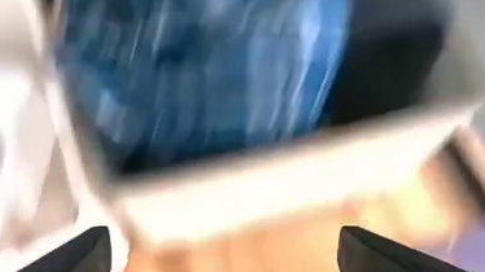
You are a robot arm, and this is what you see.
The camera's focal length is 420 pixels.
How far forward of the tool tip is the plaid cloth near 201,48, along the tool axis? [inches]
Approx. 7.9 in
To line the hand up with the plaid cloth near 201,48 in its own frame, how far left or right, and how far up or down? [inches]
Right by 0.1 in, up by 1.4 in
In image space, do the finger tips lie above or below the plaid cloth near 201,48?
Below
